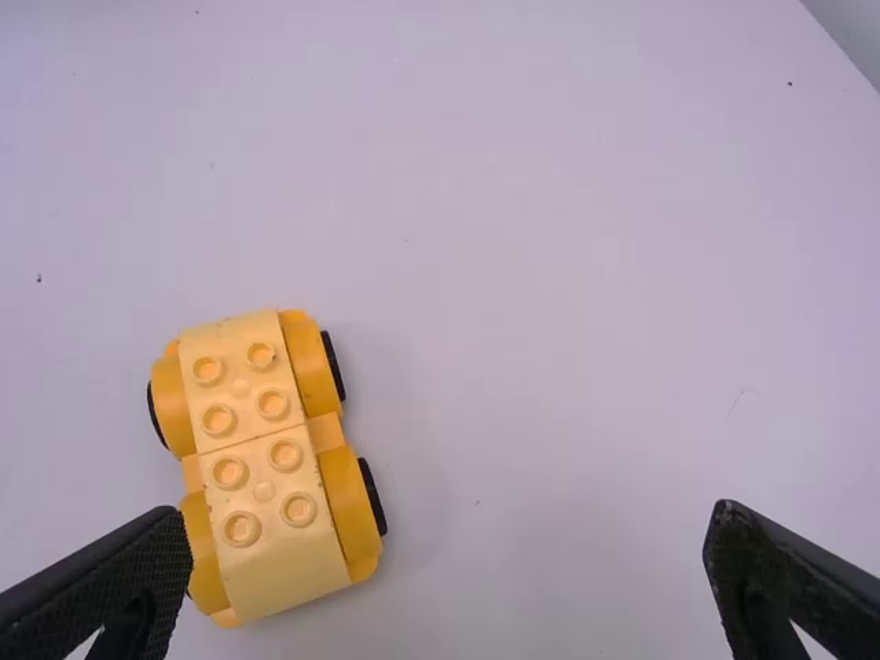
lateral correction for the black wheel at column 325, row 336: left
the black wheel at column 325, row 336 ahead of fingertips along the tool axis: 0.101 metres
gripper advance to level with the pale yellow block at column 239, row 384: 0.069 metres
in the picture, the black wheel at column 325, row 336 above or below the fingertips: above
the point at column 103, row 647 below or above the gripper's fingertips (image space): below
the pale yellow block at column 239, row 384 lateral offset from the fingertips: 0.062 metres to the left
